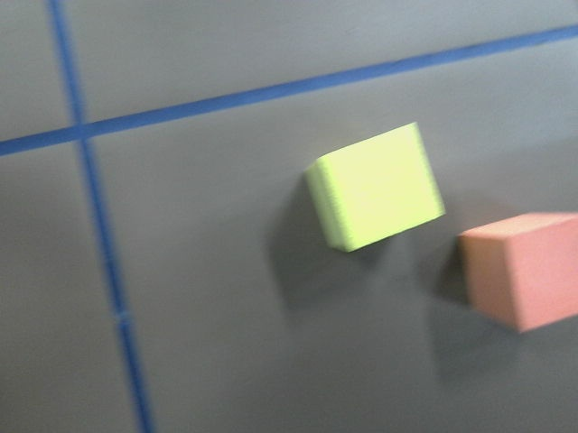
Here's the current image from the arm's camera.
Query: Compute the depth of the spot at pixel (172, 179) in camera coordinates.
(1) 0.486 m
(2) 0.300 m
Result: (2)
Query: Compute the depth of the spot at pixel (46, 390) in camera coordinates.
(1) 0.291 m
(2) 0.630 m
Result: (1)
Query: What's the depth to the spot at pixel (489, 117)?
(1) 0.457 m
(2) 0.324 m
Result: (2)
Query: Work out how far the spot at pixel (293, 115) is from the camera's viewpoint.
(1) 0.150 m
(2) 0.308 m
(3) 0.443 m
(4) 0.215 m
Result: (2)
